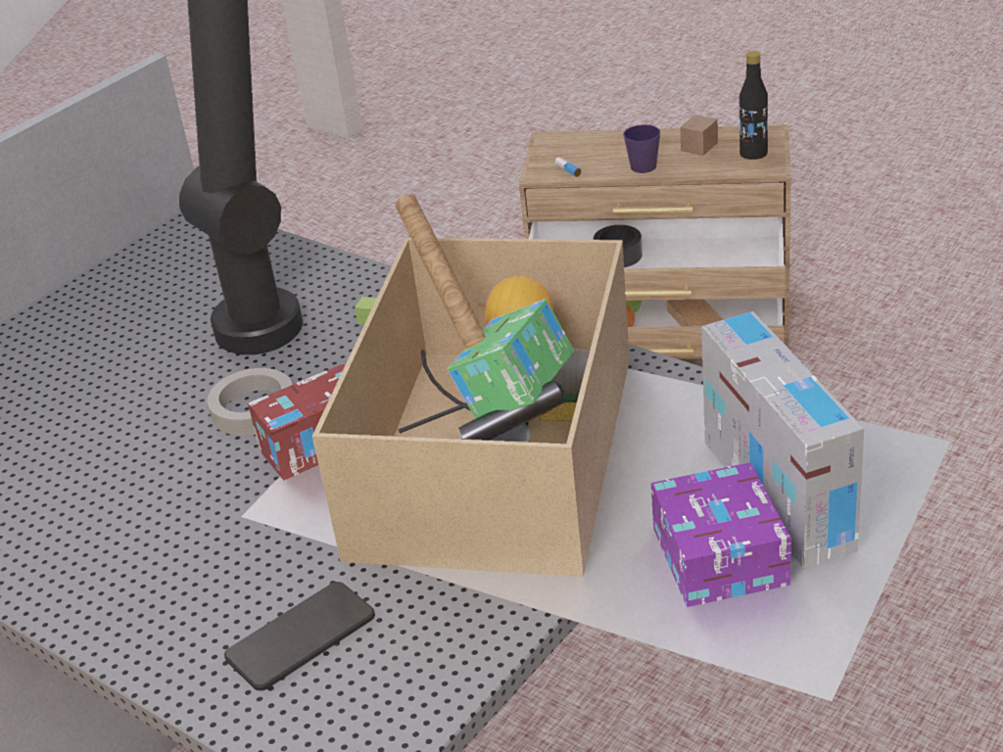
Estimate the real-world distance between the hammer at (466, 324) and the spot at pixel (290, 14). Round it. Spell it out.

two hundred ninety-eight centimetres

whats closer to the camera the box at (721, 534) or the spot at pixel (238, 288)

the box at (721, 534)

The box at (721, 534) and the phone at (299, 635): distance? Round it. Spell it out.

forty-three centimetres

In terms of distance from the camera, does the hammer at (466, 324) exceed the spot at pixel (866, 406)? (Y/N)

N

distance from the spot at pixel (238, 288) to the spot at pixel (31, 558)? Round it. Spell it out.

forty-four centimetres

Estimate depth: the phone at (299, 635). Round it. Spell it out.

one hundred forty-eight centimetres

